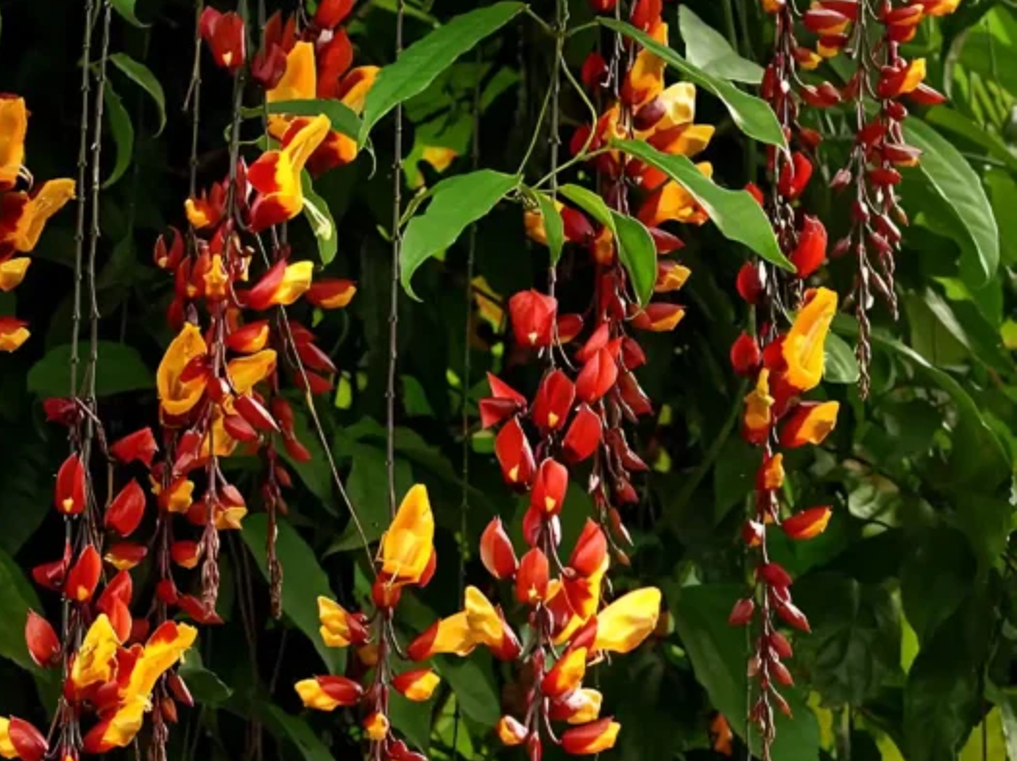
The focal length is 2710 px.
- Work out how far the hanging flower raceme at pixel (597,244) is from the camera's viewpoint. Give it in cm. Number only.
= 138
- Does the yellow lip of flower at pixel (808,339) or the green leaf at pixel (729,678) sit farther from the camera?
= green leaf
- Quick one: depth of the pointed green leaf at pixel (717,202)? Give it in cm. Number only.
= 119
- Tell me the distance from the viewpoint to pixel (285,74). Give it in cm. Number only.
= 134
